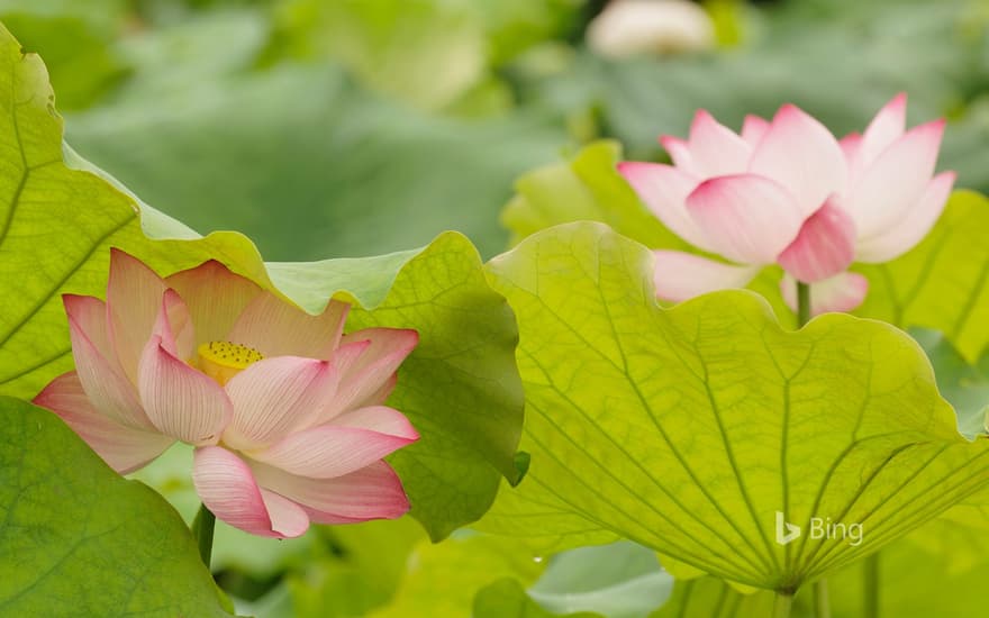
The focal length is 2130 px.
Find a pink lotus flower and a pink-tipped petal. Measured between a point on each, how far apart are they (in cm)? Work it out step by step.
Pink lotus flower: pixel (237, 396), depth ≈ 102.1 cm
Pink-tipped petal: pixel (341, 445), depth ≈ 101.8 cm
Offset in the image plane ≈ 5.5 cm
Depth offset = 102.1 - 101.8 = 0.3 cm
Total distance = sqrt(offset in the image plane^2 + depth offset^2) = sqrt(5.5^2 + 0.3^2) = 5.5 cm
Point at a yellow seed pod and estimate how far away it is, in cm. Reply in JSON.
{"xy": [225, 360], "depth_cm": 106.2}
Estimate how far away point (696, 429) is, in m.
1.151
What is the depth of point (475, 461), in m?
1.120
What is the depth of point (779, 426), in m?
1.142
